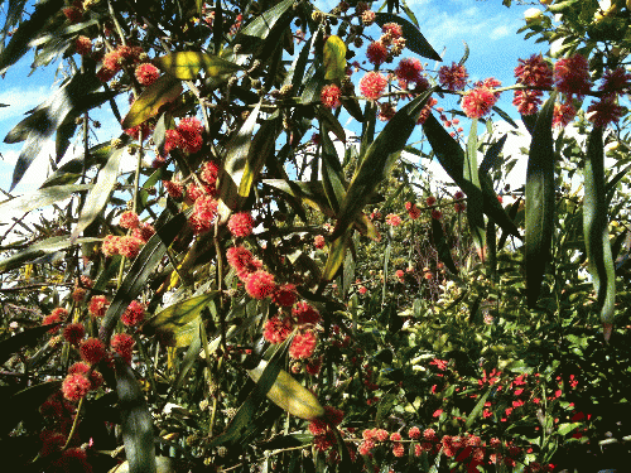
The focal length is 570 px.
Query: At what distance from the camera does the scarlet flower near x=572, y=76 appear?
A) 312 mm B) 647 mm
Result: A) 312 mm
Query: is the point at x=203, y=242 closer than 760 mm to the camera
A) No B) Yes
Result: B) Yes
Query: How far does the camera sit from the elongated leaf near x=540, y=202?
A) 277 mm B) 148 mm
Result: A) 277 mm
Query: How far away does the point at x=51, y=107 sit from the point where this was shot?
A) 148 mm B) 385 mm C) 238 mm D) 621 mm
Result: B) 385 mm
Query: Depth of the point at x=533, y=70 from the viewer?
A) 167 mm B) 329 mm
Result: B) 329 mm
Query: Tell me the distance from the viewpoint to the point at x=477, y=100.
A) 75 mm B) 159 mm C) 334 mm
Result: C) 334 mm
